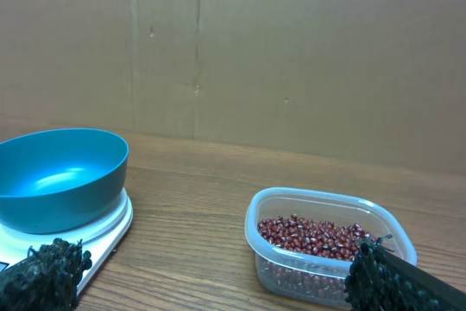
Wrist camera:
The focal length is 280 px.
| the bowl at <44, 180> lateral position vs fingertips (cm; positive means right) | -23.7 |
| the bowl at <44, 180> distance along gripper axis (cm) | 25.2 |
